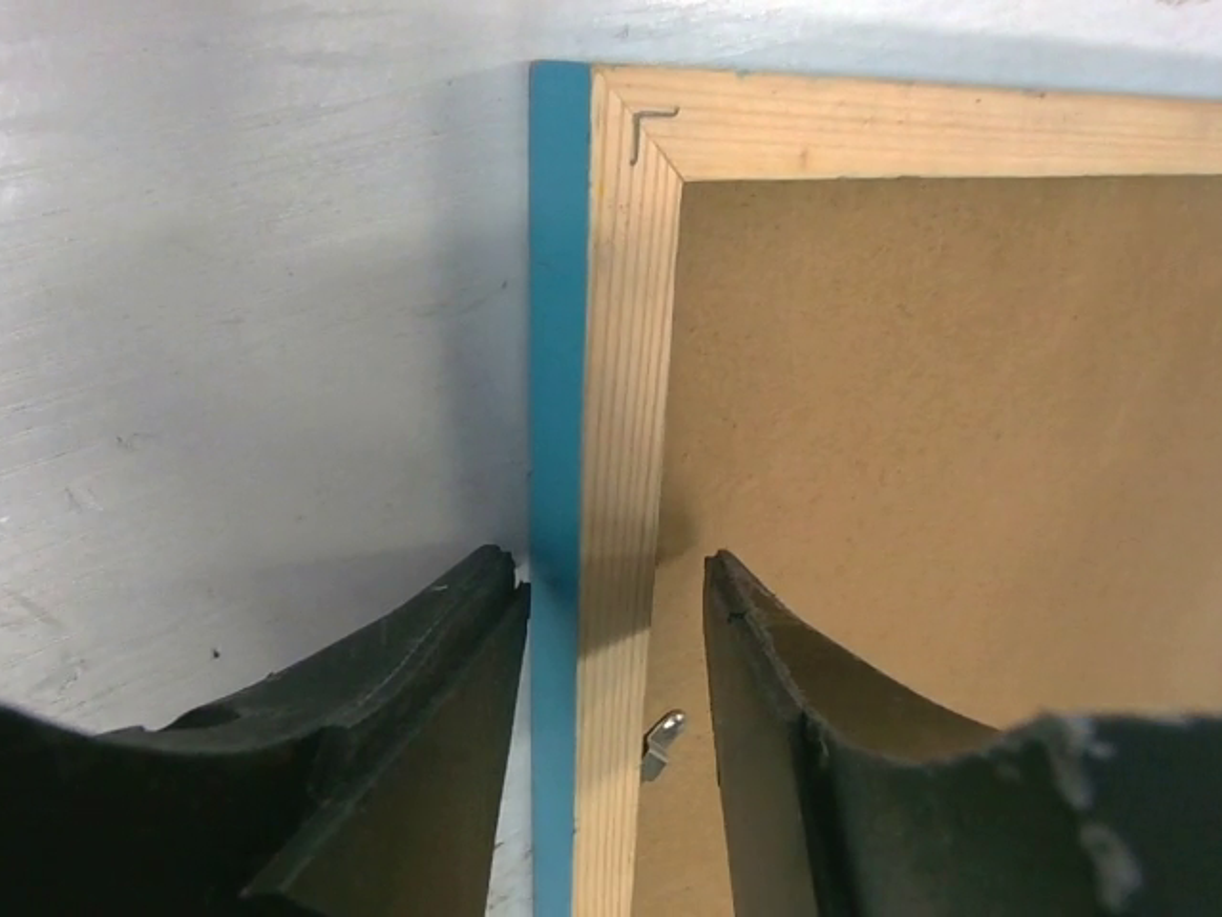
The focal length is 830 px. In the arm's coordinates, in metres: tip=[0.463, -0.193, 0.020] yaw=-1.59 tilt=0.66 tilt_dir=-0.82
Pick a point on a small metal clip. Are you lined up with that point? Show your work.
Small metal clip: pixel (663, 734)
Going straight down, the gripper lands at: (604, 562)
Gap right in the picture: about 0.015 m
Gap up in the picture: about -0.051 m
Picture right, in the arm's axes = (cos(yaw), sin(yaw)) = (cos(-1.59), sin(-1.59)) = (-0.019, -1.000)
Picture up, in the arm's axes = (-sin(yaw), cos(yaw)) = (1.000, -0.019)
Move = gap right * picture right + gap up * picture up = 0.015 * (-0.019, -1.000) + (-0.051) * (1.000, -0.019) = (-0.051, -0.014) m
New position = tip + move = (0.463, -0.193) + (-0.051, -0.014) = (0.412, -0.207) m
Distance to move = sqrt((-0.051)^2 + (-0.014)^2) = 0.053 m
Lined up (within 0.02 m)? 0.053 >= 0.02, so no
